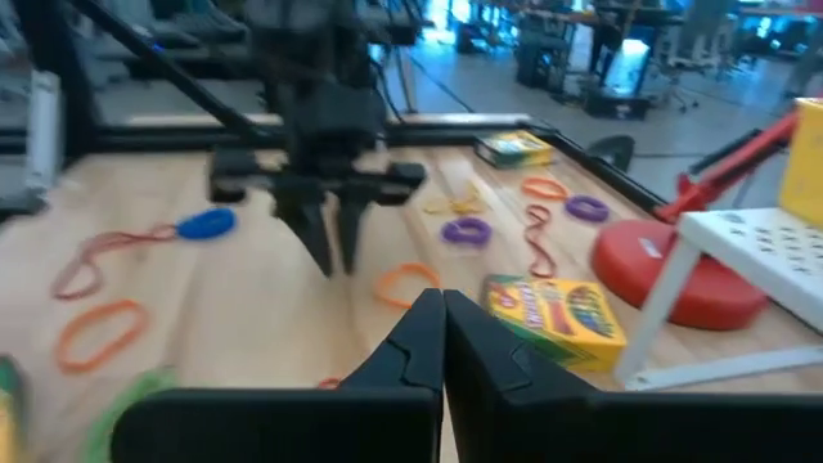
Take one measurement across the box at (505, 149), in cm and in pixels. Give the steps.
True size: about 11.4 cm
Edges: (476, 153), (550, 145)
Apparent size = sqrt((550 - 476)^2 + (153 - 145)^2) = 74 px
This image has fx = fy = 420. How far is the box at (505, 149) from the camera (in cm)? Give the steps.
Distance from the camera = focal length * true size / apparent size = 420 * 11.4 / 74 = 64.7 cm
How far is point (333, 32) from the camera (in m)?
0.310
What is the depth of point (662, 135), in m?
3.501
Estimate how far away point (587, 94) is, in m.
3.816
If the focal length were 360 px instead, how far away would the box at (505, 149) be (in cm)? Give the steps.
Distance from the camera = focal length * true size / apparent size = 360 * 11.4 / 74 = 55.5 cm
